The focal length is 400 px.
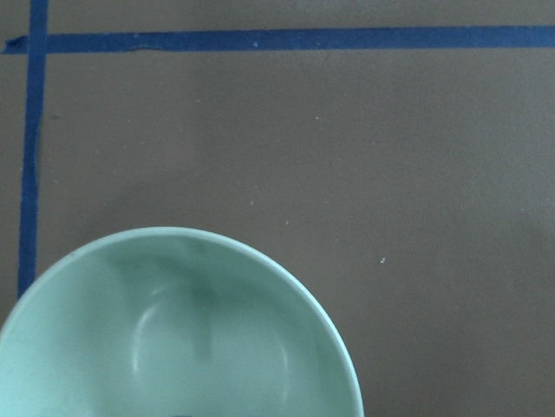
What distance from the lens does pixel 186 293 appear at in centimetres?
18.6

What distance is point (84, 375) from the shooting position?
0.175 meters

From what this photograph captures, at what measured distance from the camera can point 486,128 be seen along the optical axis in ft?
0.606

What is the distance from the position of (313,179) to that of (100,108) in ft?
0.373

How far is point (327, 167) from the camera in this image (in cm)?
19.2

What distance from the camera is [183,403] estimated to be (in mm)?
187

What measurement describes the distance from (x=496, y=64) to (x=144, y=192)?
0.178 meters

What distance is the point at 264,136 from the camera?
0.195 meters

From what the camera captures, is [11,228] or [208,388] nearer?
[208,388]

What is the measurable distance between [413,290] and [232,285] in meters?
0.084

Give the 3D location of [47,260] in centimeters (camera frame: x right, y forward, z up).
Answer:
(-11.8, 20.5, -2.7)

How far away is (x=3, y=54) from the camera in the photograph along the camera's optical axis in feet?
0.684

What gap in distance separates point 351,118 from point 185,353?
0.443ft

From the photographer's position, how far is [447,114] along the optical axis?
0.612ft

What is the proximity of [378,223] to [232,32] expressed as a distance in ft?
0.382

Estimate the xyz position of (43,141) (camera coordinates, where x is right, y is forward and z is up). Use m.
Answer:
(-0.121, 0.206, 0.034)

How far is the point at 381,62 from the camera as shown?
19.0 cm

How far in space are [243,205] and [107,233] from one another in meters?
0.070

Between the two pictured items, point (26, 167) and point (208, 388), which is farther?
point (26, 167)

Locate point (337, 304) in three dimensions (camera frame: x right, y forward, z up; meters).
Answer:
(0.028, 0.190, -0.046)
